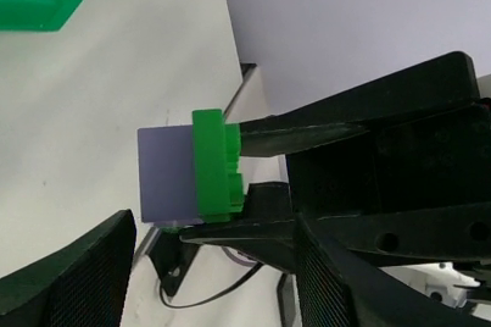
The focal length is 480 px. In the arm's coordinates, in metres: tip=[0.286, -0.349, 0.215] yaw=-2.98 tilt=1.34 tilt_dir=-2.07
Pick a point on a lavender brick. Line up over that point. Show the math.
Lavender brick: at (165, 172)
Where the gripper would land: left of the image
Gap right in the image ≈ -0.005 m, ignoring height (the point only appears right of the landing spot because of the viewpoint)
Gap up in the image ≈ 0.014 m
Image right, in the arm's axes = (cos(yaw), sin(yaw)) = (cos(-2.98), sin(-2.98)) = (-0.987, -0.161)
Image up, in the arm's axes = (-sin(yaw), cos(yaw)) = (0.161, -0.987)
Move = gap right × image right + gap up × image up = -0.005 × (-0.987, -0.161) + 0.014 × (0.161, -0.987) = (0.007, -0.013) m
New position = tip + move = (0.286, -0.349) + (0.007, -0.013) = (0.293, -0.362) m
Length of the move = √(0.007² + (-0.013)²) = 0.015 m
Lined up before moving (within 0.02 m)? 0.015 < 0.02, so yes
